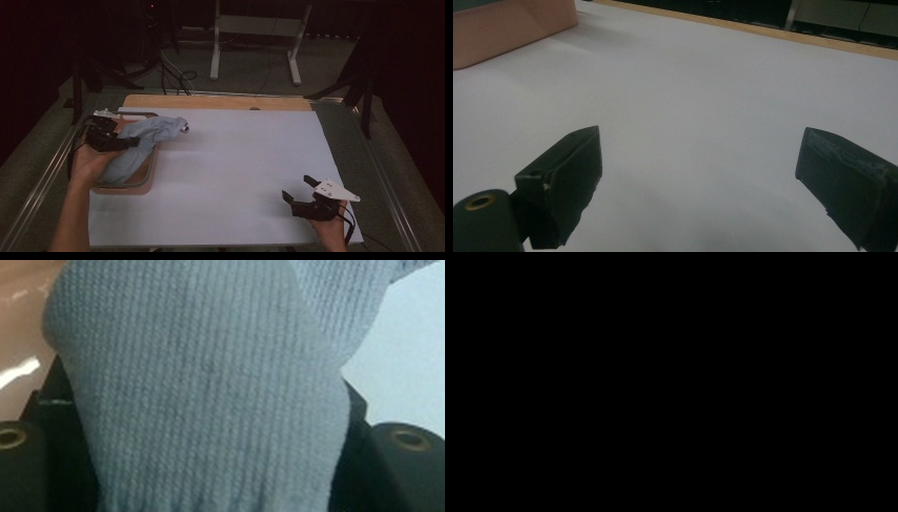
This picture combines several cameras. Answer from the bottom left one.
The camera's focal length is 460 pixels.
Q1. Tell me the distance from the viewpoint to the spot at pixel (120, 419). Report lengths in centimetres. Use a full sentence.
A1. The distance from the camera to the spot at pixel (120, 419) is 7.3 cm.

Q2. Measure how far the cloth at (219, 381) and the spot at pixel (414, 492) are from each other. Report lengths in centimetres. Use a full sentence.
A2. A string stretched from the cloth at (219, 381) to the spot at pixel (414, 492) would measure 3.0 cm.

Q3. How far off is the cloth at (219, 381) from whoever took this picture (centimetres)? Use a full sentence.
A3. From where the picture was taken, the cloth at (219, 381) is about 7.1 cm away.

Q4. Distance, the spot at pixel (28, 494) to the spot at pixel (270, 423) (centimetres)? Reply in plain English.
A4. Straight-line distance, the spot at pixel (28, 494) to the spot at pixel (270, 423): 3.6 cm.

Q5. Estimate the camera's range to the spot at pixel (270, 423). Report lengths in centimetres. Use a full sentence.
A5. The depth of the spot at pixel (270, 423) is 7.1 cm.

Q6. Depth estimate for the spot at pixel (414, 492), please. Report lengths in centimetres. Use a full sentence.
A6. The spot at pixel (414, 492) is at a depth of 6.9 cm.

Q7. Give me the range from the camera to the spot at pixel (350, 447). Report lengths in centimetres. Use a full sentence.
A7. From the viewpoint of this photo, the spot at pixel (350, 447) is 8.5 cm away.

